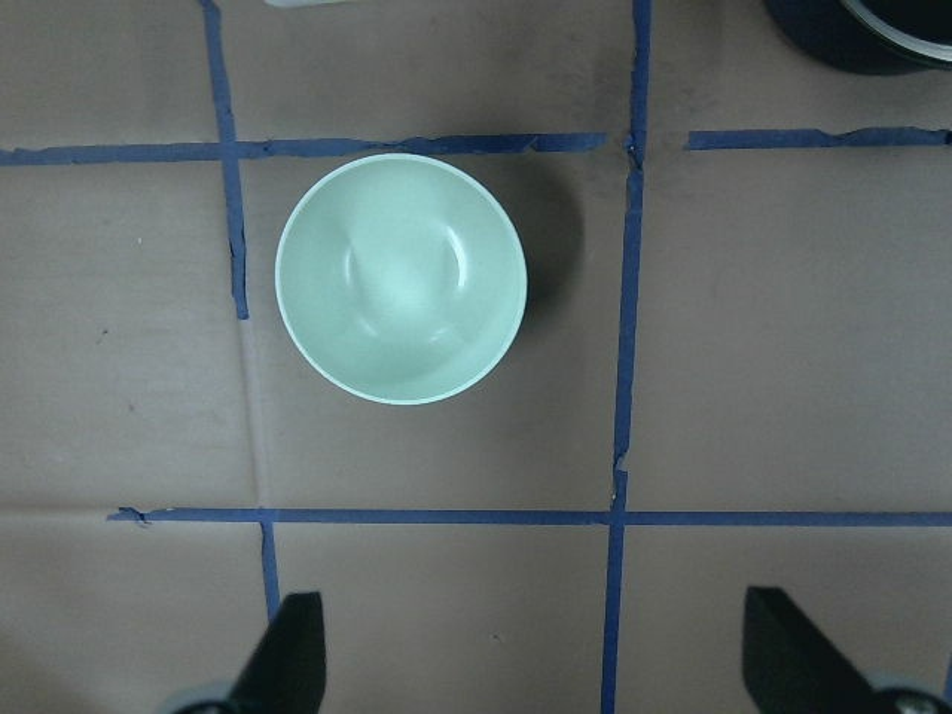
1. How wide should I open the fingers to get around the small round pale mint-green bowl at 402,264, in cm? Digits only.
13.4
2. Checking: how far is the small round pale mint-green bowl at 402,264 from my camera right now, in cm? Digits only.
41.2
